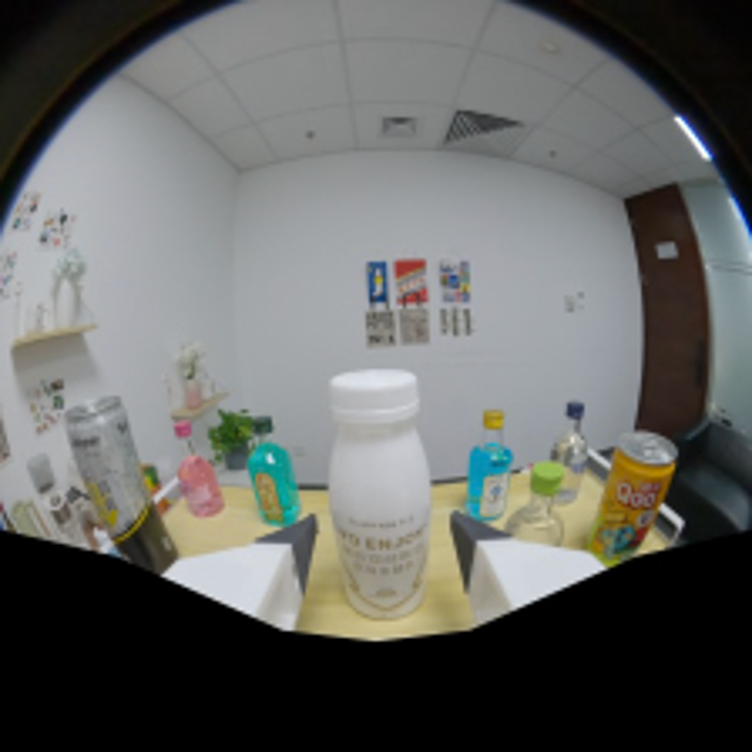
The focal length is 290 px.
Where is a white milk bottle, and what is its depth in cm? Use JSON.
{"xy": [381, 478], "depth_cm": 11.8}
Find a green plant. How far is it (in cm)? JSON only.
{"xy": [233, 431], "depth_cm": 128.6}
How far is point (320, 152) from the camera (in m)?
1.639
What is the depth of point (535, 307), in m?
1.863
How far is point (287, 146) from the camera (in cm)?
147.2
